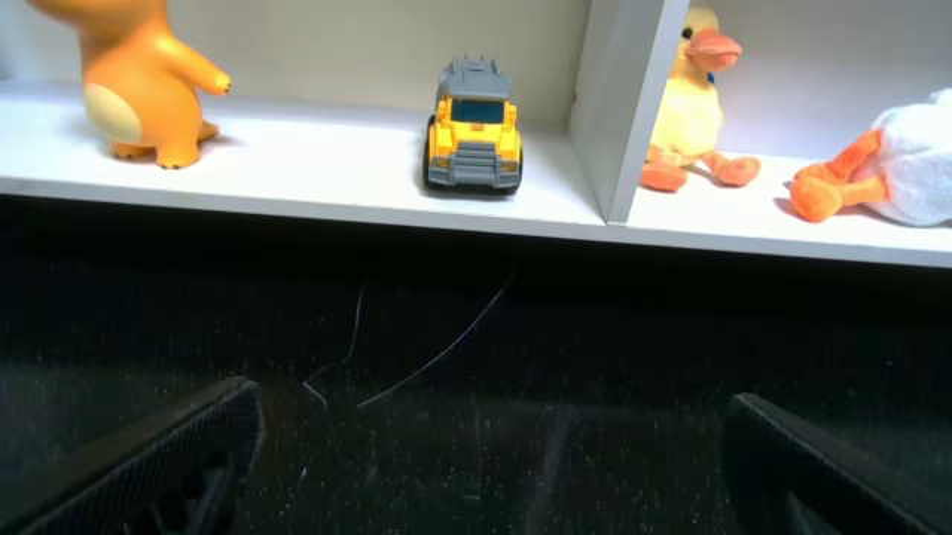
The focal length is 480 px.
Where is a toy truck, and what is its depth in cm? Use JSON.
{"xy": [473, 140], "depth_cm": 28.1}
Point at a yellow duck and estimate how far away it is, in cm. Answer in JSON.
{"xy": [689, 124], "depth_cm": 34.2}
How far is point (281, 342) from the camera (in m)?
0.321
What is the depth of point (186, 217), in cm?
43.0
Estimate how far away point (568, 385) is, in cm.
30.7
